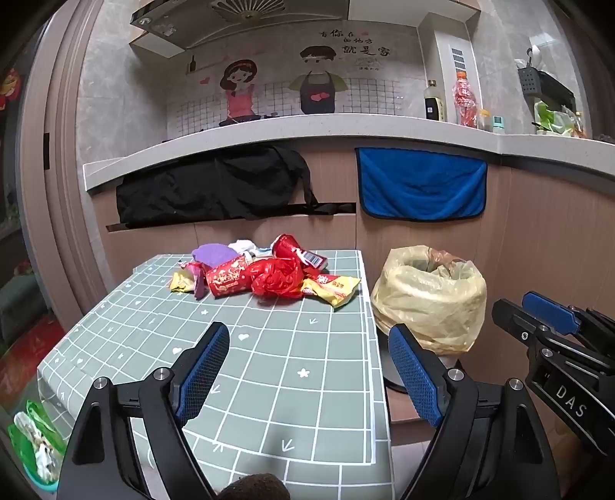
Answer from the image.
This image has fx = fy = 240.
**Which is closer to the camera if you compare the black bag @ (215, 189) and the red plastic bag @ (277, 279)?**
The red plastic bag.

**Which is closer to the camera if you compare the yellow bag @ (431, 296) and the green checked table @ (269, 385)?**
The green checked table.

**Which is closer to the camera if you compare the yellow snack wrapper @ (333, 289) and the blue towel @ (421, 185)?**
The yellow snack wrapper.

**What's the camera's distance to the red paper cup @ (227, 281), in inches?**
Roughly 16.0 in.

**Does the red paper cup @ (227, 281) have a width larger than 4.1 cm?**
Yep.

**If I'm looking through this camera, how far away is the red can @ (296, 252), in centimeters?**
Roughly 44.3 cm.

